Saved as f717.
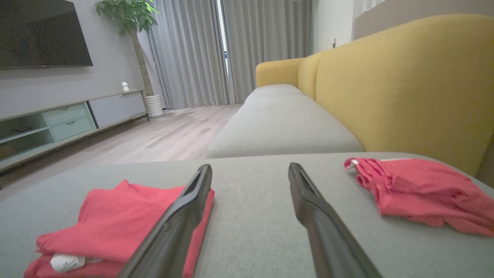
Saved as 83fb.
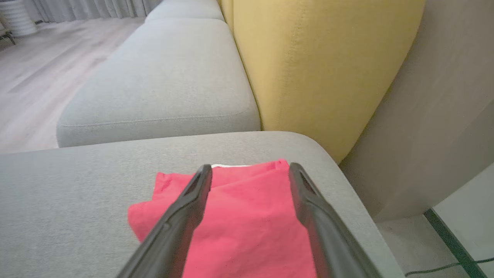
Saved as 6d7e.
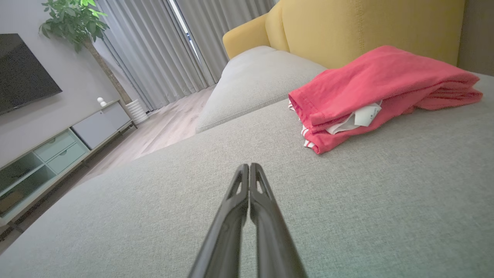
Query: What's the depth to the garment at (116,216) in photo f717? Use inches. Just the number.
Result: 9.9
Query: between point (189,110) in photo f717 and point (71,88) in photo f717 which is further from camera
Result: point (189,110) in photo f717
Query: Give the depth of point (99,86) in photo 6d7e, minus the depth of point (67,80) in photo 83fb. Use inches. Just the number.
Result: 61.2
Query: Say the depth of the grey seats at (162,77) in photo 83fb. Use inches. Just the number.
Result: 22.7
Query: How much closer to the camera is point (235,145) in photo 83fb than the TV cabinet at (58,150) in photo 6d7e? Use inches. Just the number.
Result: 55.2
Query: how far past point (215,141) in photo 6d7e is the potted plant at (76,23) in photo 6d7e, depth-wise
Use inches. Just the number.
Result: 77.0
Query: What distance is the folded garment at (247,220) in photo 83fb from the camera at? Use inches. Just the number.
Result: 7.6
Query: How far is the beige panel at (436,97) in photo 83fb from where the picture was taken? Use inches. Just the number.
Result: 15.1
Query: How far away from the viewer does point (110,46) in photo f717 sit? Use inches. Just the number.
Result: 104.6
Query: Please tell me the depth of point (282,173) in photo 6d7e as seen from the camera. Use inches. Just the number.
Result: 9.4
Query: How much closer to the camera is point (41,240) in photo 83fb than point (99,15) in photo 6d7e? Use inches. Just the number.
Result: 94.5
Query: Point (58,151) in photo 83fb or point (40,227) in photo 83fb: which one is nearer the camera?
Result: point (40,227) in photo 83fb
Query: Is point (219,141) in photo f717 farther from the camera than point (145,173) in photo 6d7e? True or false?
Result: true
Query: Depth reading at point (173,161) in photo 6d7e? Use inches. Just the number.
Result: 15.1
